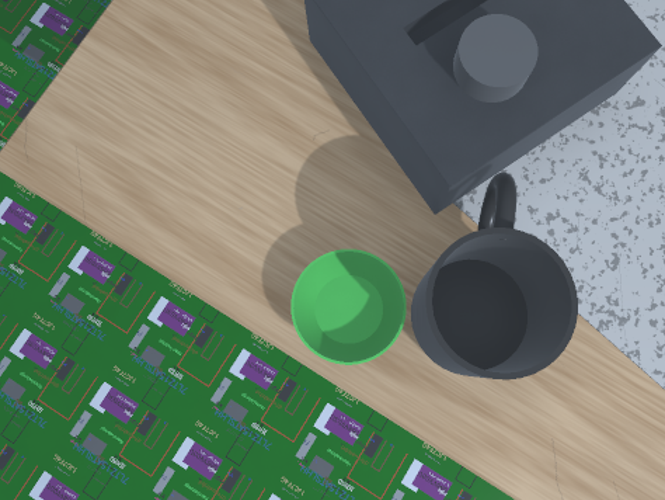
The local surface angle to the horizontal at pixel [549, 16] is 0°.
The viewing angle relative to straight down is 10°.
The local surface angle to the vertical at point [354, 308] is 90°.
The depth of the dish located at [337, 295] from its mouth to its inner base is 2.1 cm.
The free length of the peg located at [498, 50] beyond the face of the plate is 1.9 cm.
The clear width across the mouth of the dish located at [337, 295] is 6.0 cm.
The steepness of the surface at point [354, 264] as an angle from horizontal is 62°.
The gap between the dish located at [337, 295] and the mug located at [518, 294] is 0.4 cm.
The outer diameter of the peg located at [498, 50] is 3.9 cm.
